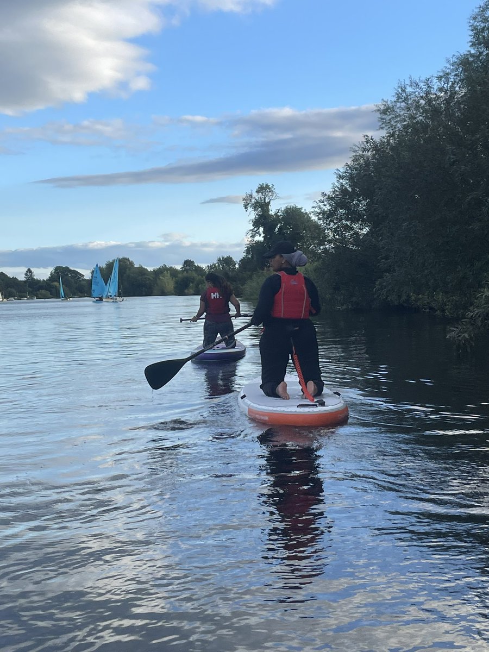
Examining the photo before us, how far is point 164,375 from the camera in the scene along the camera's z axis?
10.6m

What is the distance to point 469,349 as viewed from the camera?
16781 mm

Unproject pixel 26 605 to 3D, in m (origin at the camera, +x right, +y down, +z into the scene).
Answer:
(-1.19, 1.53, 3.69)

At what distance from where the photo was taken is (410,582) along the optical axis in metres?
3.77

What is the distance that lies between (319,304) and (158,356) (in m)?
9.59

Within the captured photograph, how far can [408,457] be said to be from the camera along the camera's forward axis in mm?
6605

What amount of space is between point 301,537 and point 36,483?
9.16ft

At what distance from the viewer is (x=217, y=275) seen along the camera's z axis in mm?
14133

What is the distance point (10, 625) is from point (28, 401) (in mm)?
8024

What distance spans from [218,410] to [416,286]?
72.1ft

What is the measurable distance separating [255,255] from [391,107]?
44.2 metres

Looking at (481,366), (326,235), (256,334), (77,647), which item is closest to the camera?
(77,647)

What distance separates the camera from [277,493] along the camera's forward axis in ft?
18.0

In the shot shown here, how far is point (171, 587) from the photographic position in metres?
3.83

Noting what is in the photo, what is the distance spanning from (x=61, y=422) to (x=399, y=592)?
6398 millimetres

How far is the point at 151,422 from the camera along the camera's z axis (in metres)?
8.90

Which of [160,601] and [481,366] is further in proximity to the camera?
[481,366]

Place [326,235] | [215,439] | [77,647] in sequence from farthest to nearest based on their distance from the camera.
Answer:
[326,235] → [215,439] → [77,647]

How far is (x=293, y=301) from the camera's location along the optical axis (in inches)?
339

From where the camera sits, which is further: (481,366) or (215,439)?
(481,366)

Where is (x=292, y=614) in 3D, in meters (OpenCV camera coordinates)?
(0.25, 1.49, 3.48)

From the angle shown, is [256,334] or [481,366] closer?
[481,366]

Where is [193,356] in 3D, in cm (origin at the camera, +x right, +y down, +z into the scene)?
(-81, 49, 1068)
